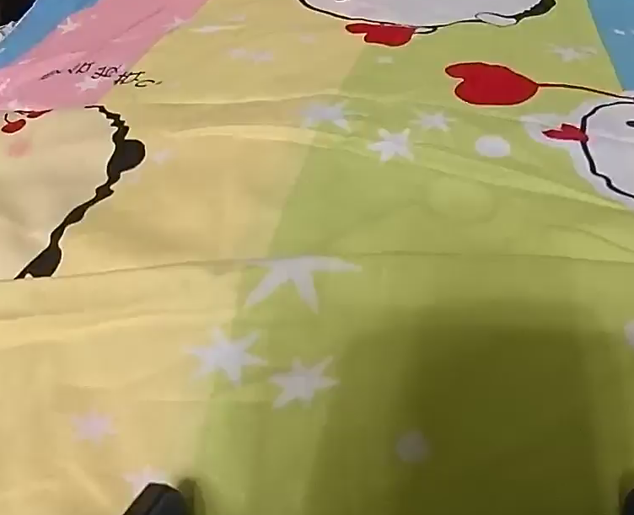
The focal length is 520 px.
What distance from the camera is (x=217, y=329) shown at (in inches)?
5.31

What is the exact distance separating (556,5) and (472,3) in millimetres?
59

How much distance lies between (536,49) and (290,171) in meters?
0.154

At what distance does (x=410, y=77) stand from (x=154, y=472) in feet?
0.605

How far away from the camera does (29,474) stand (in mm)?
114

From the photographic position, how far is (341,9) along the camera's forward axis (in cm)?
28.3

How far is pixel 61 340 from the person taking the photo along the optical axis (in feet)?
0.462

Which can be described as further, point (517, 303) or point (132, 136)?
point (132, 136)

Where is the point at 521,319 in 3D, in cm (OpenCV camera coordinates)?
(5.2, 1.5, 12.5)

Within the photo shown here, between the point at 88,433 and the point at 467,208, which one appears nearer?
the point at 88,433

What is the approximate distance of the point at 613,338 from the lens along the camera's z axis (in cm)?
11.7

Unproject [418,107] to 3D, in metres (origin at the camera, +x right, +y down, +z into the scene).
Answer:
(0.038, -0.061, 0.198)

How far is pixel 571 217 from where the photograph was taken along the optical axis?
0.488 feet

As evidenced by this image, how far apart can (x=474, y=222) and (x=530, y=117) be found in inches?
2.80

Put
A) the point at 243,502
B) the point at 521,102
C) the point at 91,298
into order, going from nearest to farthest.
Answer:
the point at 243,502
the point at 91,298
the point at 521,102

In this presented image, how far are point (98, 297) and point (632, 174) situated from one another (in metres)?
0.185

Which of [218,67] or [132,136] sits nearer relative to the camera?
[132,136]

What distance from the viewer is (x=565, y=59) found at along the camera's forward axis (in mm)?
227

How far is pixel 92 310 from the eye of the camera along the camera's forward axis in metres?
0.146

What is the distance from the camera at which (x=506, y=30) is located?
25.2cm

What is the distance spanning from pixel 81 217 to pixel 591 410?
174 mm

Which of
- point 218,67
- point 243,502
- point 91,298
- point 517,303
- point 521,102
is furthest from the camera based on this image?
point 218,67

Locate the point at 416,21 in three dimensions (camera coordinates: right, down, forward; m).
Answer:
(0.049, -0.133, 0.264)
